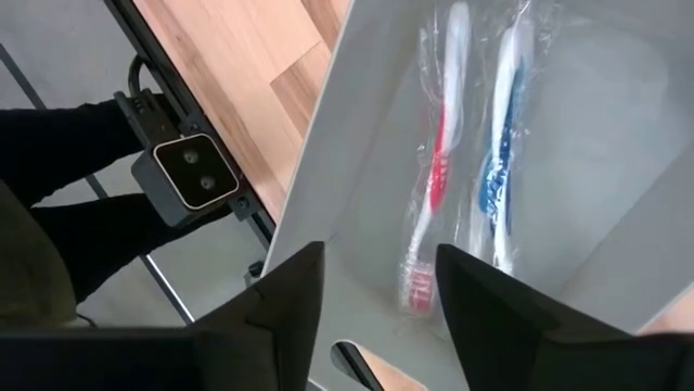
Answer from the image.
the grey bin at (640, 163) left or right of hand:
right
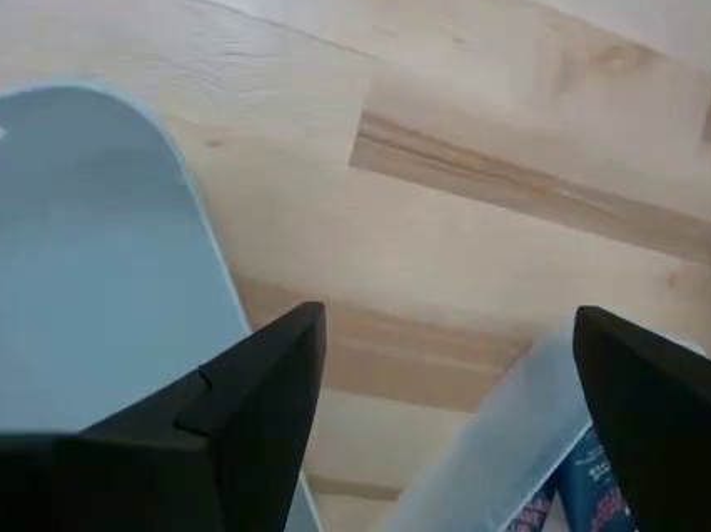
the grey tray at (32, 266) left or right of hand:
left
